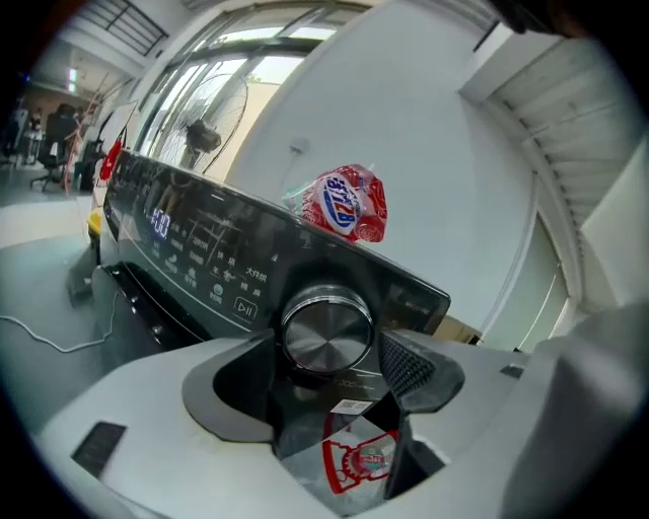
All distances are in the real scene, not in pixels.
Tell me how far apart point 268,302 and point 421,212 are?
3.222 feet

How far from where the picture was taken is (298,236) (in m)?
0.098

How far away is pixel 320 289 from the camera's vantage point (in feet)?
0.318

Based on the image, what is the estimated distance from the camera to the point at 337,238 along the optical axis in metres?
0.101

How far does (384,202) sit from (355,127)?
0.747 metres

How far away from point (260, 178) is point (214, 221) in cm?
91.4

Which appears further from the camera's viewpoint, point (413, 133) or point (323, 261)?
point (413, 133)

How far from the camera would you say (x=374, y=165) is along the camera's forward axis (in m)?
0.783

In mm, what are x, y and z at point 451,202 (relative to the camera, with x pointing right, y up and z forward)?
(791, 365, 794)

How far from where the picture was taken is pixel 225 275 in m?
0.098

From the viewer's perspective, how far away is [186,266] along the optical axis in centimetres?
9.6

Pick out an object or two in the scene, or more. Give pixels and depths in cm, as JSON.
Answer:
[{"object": "red-and-white packet", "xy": [346, 203], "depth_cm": 34.4}, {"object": "dark control panel", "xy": [194, 243], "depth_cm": 9.4}]

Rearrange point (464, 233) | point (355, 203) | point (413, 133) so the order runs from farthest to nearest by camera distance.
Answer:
point (464, 233) > point (413, 133) > point (355, 203)

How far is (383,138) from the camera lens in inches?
29.49

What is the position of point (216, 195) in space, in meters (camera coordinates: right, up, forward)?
(-0.082, 0.046, 0.092)

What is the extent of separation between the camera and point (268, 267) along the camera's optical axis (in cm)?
9.9

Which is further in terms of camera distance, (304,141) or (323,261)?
(304,141)

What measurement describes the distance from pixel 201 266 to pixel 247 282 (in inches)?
1.63
